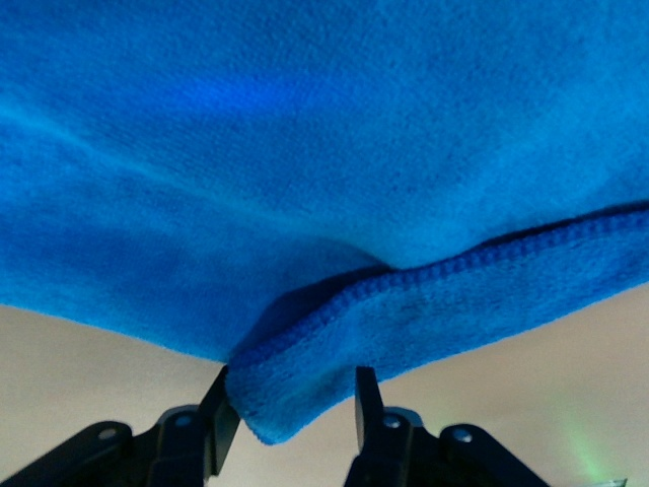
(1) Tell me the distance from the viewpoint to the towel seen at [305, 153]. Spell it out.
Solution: three inches
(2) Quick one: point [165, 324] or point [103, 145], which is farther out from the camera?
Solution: point [165, 324]
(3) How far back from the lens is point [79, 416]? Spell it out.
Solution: seven inches
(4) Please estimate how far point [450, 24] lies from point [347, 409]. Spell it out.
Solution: seven inches
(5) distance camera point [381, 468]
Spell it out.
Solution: three inches
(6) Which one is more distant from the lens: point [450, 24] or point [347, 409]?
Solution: point [347, 409]
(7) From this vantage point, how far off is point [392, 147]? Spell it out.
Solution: four inches
